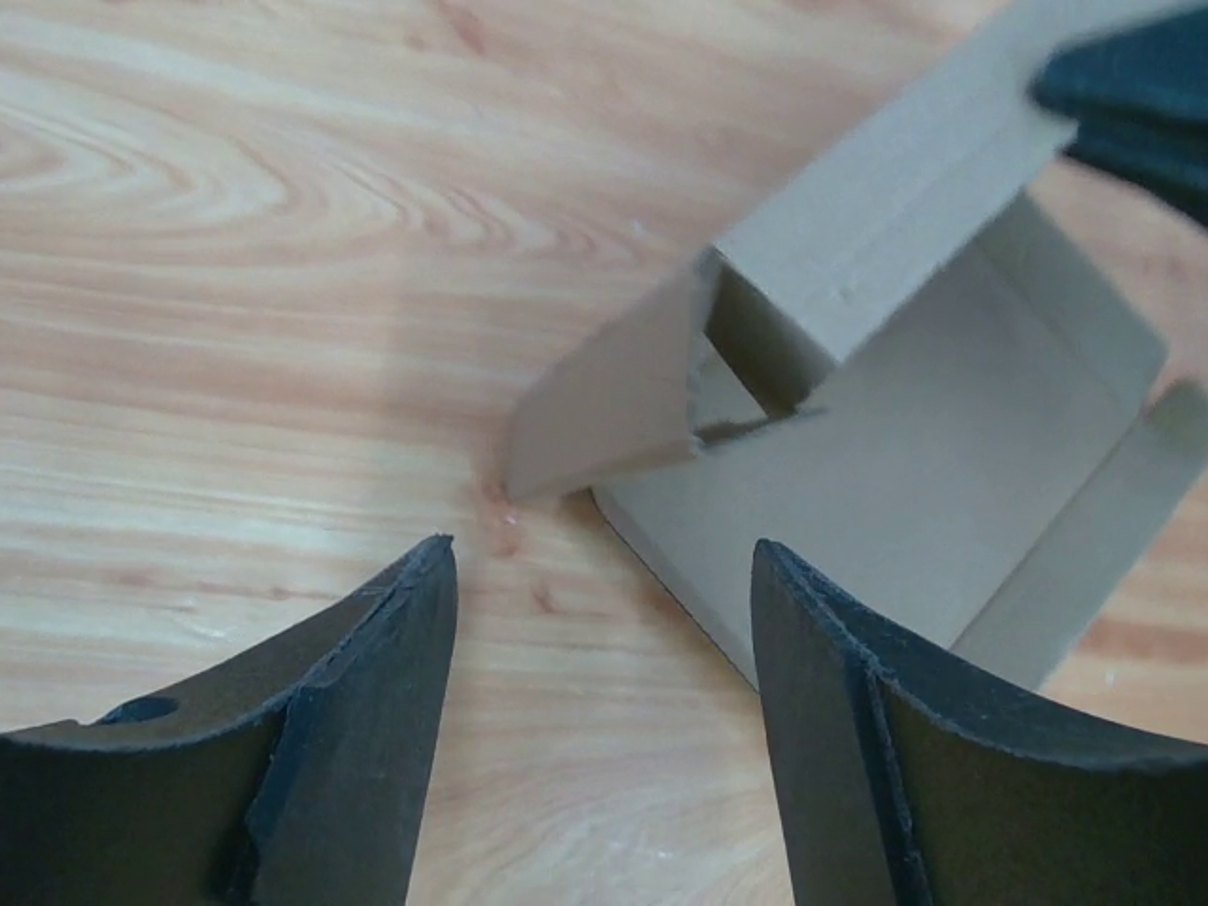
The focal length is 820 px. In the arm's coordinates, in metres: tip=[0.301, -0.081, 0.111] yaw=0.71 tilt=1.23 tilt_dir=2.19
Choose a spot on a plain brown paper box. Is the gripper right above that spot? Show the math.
Plain brown paper box: at (857, 397)
Where the gripper would land: (509, 626)
Gap right in the picture ≈ 0.125 m
Gap up in the picture ≈ 0.089 m
Picture right, in the arm's axes = (cos(yaw), sin(yaw)) = (cos(0.71), sin(0.71)) = (0.758, 0.652)
Picture up, in the arm's axes = (-sin(yaw), cos(yaw)) = (-0.652, 0.758)
Move = gap right × picture right + gap up × picture up = 0.125 × (0.758, 0.652) + 0.089 × (-0.652, 0.758) = (0.037, 0.149) m
Goal = tip + move = (0.301, -0.081) + (0.037, 0.149) = (0.338, 0.068) m
Length of the move = √(0.037² + 0.149²) = 0.154 m
Lined up (within 0.02 m)? 0.154 ≥ 0.02, so no
